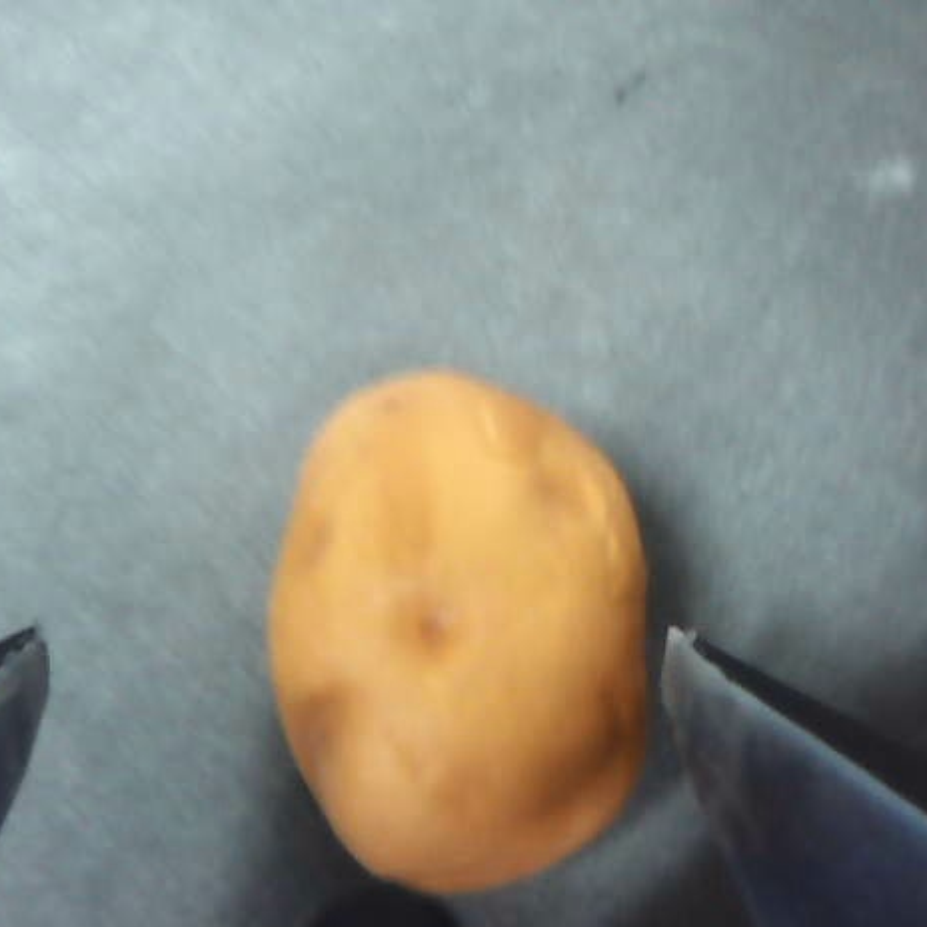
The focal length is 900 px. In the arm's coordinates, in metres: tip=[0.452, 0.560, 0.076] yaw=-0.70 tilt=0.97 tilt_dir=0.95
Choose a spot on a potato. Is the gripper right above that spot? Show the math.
Potato: pixel (458, 604)
Going straight down, the gripper lands at: (372, 650)
Error right in the picture ≈ 0.013 m
Error up in the picture ≈ 0.002 m
Picture right, in the arm's axes = (cos(yaw), sin(yaw)) = (cos(-0.70), sin(-0.70)) = (0.765, -0.644)
Picture up, in the arm's axes = (-sin(yaw), cos(yaw)) = (0.644, 0.765)
Move = error right · picture right + error up · picture up = 0.013 · (0.765, -0.644) + 0.002 · (0.644, 0.765) = (0.011, -0.007) m
Target = tip + move = (0.452, 0.560) + (0.011, -0.007) = (0.463, 0.553) m
Distance to move = √(0.011² + (-0.007)²) = 0.013 m
Lined up (within 0.02 m)? 0.013 < 0.02, so yes
